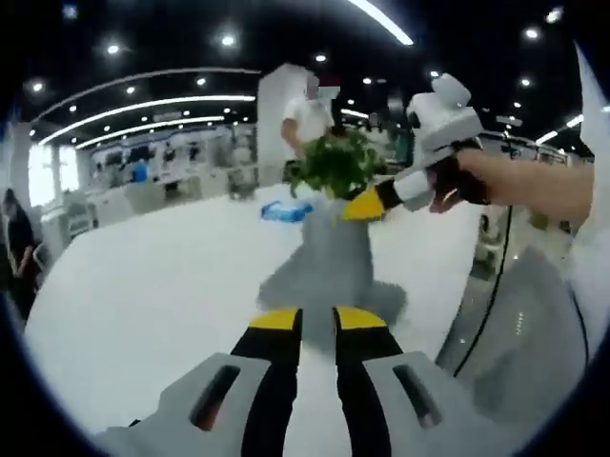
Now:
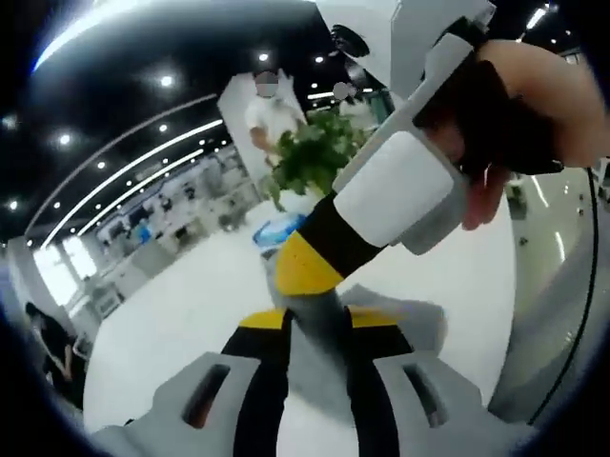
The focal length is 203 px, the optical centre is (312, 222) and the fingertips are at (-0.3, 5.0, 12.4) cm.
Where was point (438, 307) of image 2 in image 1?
[402, 291]
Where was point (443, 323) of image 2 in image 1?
[405, 302]
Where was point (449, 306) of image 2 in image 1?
[412, 287]
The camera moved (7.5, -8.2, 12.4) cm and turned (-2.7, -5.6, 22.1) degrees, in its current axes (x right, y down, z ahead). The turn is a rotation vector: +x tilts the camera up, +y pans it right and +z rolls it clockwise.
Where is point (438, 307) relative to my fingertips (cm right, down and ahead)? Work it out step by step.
In image 1: (402, 291)
Lens distortion: too large to triangulate
Estimated depth ≈ 21.3 cm
Right of the camera ≈ 16.7 cm
Down from the camera ≈ 11.4 cm
Offset = (right, down, depth) − fingertips = (16.7, 11.4, 21.3) − (-0.3, 5.0, 12.4) = (17.0, 6.4, 8.9) cm
Between the fingers? no
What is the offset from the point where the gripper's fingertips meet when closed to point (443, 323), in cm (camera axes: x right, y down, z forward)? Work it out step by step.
In image 1: (405, 302)
Lens distortion: too large to triangulate
Estimated depth ≈ 19.0 cm
Right of the camera ≈ 16.3 cm
Down from the camera ≈ 12.6 cm
Offset = (right, down, depth) − fingertips = (16.3, 12.6, 19.0) − (-0.3, 5.0, 12.4) = (16.6, 7.6, 6.6) cm
Between the fingers? no
